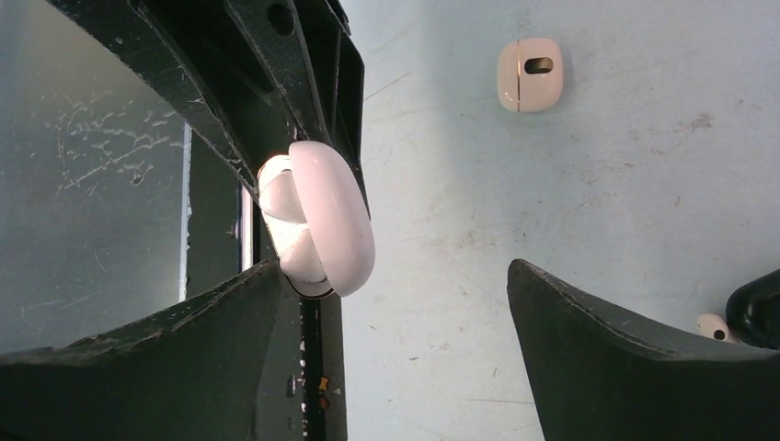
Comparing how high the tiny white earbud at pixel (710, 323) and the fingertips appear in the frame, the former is lower.
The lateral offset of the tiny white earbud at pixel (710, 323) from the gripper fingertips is 18.6 cm right.
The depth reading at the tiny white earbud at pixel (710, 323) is 22.9 cm.
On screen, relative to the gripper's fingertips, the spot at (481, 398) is lower.
